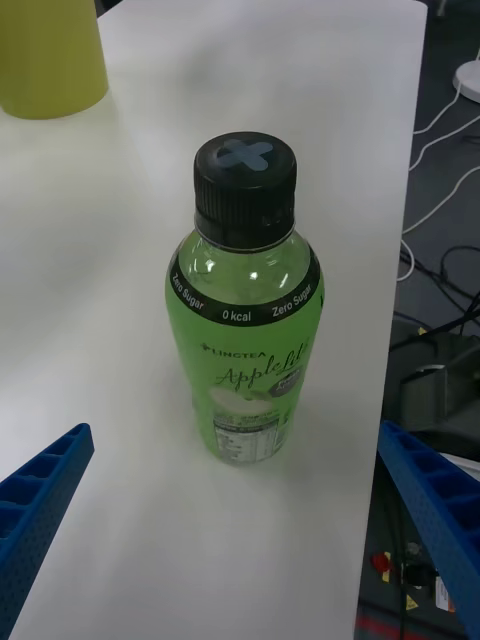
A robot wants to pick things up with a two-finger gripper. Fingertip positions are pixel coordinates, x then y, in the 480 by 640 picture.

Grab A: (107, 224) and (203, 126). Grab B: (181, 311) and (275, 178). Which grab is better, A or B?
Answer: B

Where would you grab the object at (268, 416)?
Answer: [[131, 228], [344, 301]]

